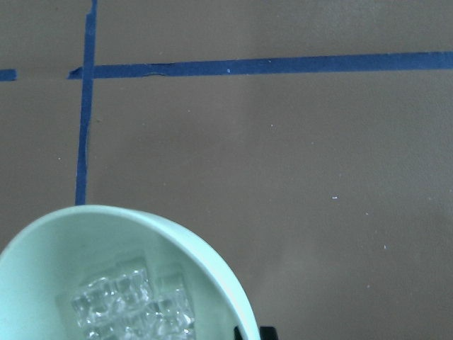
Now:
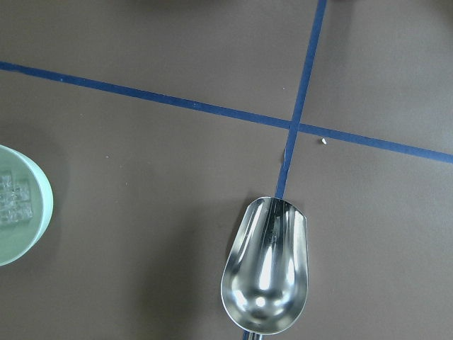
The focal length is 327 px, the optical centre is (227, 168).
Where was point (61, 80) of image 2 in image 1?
[227, 72]
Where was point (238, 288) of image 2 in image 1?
out of view
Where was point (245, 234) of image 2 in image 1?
out of view
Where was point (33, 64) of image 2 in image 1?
[177, 56]
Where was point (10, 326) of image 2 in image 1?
out of view
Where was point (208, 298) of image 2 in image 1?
out of view
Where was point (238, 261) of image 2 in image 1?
out of view
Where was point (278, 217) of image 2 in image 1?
out of view
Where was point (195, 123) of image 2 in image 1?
out of view
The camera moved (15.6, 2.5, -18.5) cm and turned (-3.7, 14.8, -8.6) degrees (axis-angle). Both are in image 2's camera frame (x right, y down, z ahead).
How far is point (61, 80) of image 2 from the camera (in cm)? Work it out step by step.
Same point in image 1: (227, 72)
Lens distortion: small
With the camera's turn undone = (227, 72) rotated by (3.7, -14.8, 8.6) degrees = (157, 40)
Parallax in x = 157 - 61 = 96 px
Pixels from centre = 157 - 227 = -70 px
Depth = (focal length · move right - pixels from centre · move ahead) / parallax = (327 · 15.6 - (-70) · (-18.5)) / 96 = (5101.2 - 1295) / 96 = 3806.2 / 96 = 39.6 cm
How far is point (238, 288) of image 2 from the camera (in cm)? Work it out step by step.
Same point in image 1: out of view, so can't triangulate
Depth ≈ 37.7 cm
